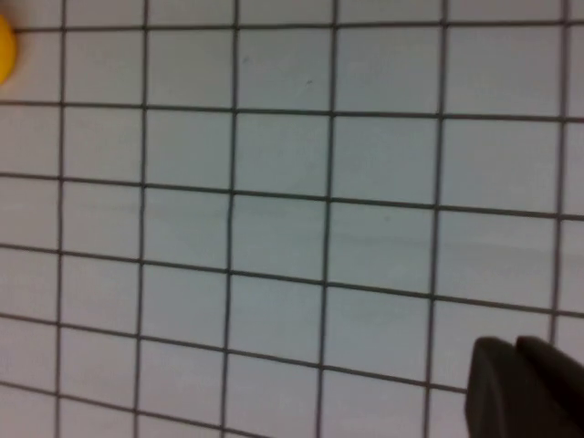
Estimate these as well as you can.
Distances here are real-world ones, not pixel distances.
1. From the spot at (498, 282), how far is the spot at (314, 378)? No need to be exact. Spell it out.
Ninety-two millimetres
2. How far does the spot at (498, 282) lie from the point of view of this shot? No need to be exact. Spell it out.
Two hundred twenty-seven millimetres
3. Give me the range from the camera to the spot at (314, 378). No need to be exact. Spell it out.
Two hundred fifty-six millimetres
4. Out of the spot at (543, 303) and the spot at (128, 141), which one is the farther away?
The spot at (128, 141)
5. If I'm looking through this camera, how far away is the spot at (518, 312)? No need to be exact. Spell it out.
Two hundred thirty-one millimetres
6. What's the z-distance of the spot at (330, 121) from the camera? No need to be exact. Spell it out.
Two hundred thirty-eight millimetres
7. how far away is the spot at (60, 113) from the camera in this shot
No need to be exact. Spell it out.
Two hundred seventy-one millimetres
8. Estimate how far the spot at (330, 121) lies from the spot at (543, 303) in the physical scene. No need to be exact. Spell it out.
One hundred fifteen millimetres
